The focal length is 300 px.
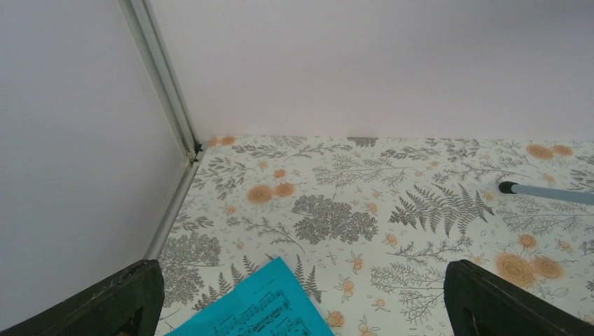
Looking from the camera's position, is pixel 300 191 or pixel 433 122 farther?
pixel 433 122

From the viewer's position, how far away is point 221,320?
35.1 centimetres

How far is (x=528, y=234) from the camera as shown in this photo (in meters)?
0.41

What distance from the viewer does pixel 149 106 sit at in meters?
0.49

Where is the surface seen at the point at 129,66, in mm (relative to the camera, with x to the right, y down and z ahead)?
(-248, -149, 442)

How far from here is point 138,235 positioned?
1.517ft

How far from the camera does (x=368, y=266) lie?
1.294ft

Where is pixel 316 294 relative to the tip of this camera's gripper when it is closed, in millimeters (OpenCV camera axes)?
(21, 122, 277)

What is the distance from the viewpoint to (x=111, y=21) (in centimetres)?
39.9

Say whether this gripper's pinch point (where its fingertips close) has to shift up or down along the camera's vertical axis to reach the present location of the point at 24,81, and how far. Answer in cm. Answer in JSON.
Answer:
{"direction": "up", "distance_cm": 11.7}

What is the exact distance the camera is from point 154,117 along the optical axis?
506mm

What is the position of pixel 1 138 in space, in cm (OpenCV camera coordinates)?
(-26.6, -2.5, 26.9)

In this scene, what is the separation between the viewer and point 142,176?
0.48m

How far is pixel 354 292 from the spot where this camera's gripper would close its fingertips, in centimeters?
30.8

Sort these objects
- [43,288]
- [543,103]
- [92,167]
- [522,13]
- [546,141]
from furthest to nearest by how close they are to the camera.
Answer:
[546,141]
[543,103]
[522,13]
[92,167]
[43,288]

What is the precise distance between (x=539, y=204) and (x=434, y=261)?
0.20m

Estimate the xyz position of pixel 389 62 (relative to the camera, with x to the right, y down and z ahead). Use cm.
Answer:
(14.4, -16.5, 47.6)

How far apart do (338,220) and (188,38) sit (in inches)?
14.49

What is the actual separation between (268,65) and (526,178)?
18.05 inches

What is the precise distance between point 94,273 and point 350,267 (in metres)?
0.33

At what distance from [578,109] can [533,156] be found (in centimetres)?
9.9

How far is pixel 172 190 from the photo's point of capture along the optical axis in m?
0.55

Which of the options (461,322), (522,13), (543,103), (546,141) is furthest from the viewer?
(546,141)

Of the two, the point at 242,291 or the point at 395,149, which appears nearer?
the point at 242,291

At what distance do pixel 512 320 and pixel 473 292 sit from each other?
0.01 metres

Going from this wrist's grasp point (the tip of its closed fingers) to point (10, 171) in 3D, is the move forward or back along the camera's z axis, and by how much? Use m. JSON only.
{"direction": "forward", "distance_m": 0.182}

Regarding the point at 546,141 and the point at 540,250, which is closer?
the point at 540,250
